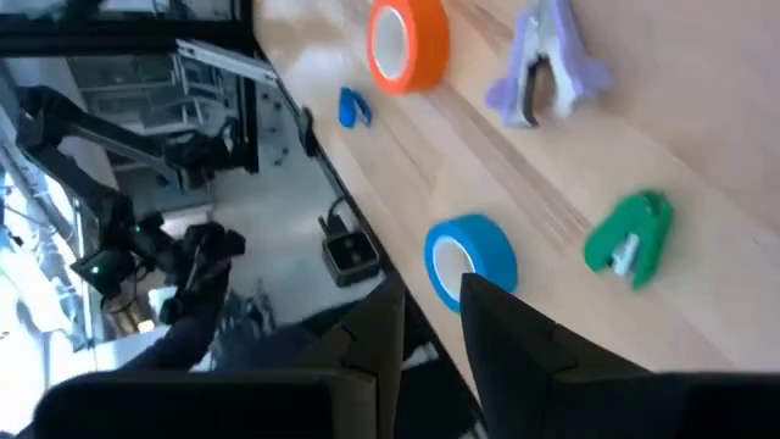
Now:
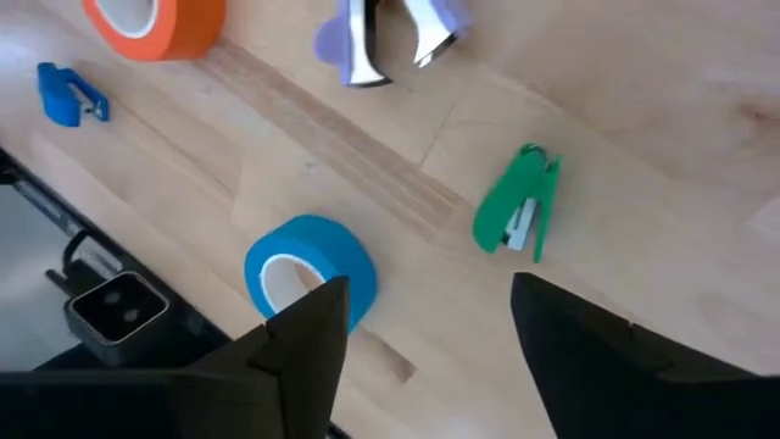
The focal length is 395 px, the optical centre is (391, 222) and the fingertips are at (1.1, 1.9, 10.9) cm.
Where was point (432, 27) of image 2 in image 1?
[567, 89]
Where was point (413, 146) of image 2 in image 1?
[559, 175]
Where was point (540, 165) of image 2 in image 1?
[644, 207]
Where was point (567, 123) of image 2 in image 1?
[686, 177]
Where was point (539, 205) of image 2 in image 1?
[641, 241]
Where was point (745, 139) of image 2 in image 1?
out of view
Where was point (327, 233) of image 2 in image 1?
[484, 230]
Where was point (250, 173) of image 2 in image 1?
[444, 176]
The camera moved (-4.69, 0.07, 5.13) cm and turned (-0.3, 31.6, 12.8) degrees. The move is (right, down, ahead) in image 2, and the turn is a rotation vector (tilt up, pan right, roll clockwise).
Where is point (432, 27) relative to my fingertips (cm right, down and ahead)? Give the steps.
Match in image 1: (567, 89)
Lens distortion: small
Without the rotation = (567, 89) rotated by (0.3, -31.6, -12.8) degrees = (309, 85)
Parallax in x = 309 - 432 = -123 px
Pixels from centre = 309 - 391 = -82 px
Depth = (focal length × move right - pixels from centre × move ahead) / parallax = (395 × (-4.69) - (-82) × 5.13) / (-123) = (-1852.55 - (-420.66)) / (-123) = -1431.89 / (-123) = 11.6 cm
Right of the camera = (x - centre x) × depth / focal length = (432 - 391) × 11.6 / 395 = 1.2 cm
Down from the camera = (y - centre y) × depth / focal length = (27 - 222) × 11.6 / 395 = -5.7 cm
Offset = (right, down, depth) - fingertips = (1.2, -5.7, 11.6) - (1.1, 1.9, 10.9) = (0.1, -7.6, 0.7) cm
Would closing now pinch that exact spot? no
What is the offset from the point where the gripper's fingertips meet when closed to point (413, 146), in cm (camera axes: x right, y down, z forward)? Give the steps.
Match in image 1: (559, 175)
Lens distortion: small
Without the rotation = (559, 175) rotated by (0.3, -31.6, -12.8) degrees = (320, 166)
Parallax in x = 320 - 413 = -93 px
Pixels from centre = 320 - 391 = -71 px
Depth = (focal length × move right - pixels from centre × move ahead) / parallax = (395 × (-4.69) - (-71) × 5.13) / (-93) = (-1852.55 - (-364.23)) / (-93) = -1488.32 / (-93) = 16.0 cm
Right of the camera = (x - centre x) × depth / focal length = (413 - 391) × 16.0 / 395 = 0.9 cm
Down from the camera = (y - centre y) × depth / focal length = (146 - 222) × 16.0 / 395 = -3.1 cm
Offset = (right, down, depth) - fingertips = (0.9, -3.1, 16.0) - (1.1, 1.9, 10.9) = (-0.2, -5.0, 5.1) cm
Would closing now pinch that exact spot? no
